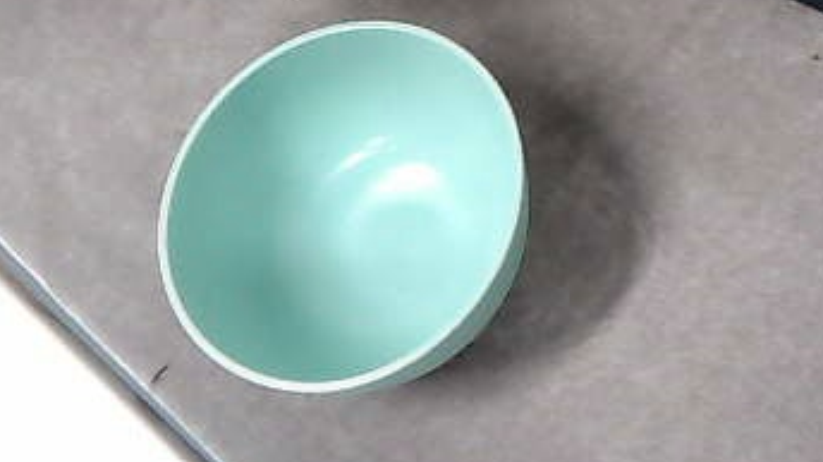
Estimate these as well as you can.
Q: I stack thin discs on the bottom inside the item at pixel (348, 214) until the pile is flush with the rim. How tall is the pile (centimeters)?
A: 5.7 centimetres
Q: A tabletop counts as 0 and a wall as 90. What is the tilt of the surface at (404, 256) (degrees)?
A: 2 deg
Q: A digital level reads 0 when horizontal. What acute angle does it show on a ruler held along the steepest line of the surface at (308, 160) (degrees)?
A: 60 deg
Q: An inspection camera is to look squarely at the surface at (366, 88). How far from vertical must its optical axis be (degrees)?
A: 69 deg
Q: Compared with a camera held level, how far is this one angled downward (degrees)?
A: 60 deg
